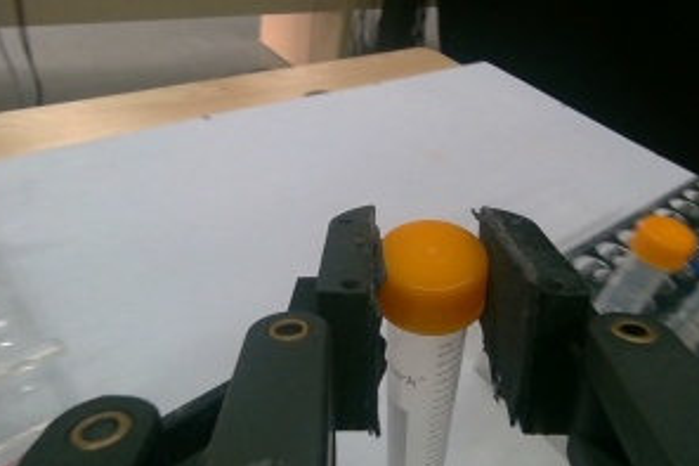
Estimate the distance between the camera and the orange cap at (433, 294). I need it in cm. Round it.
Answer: Roughly 9 centimeters.
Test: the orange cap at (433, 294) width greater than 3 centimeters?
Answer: Nope.
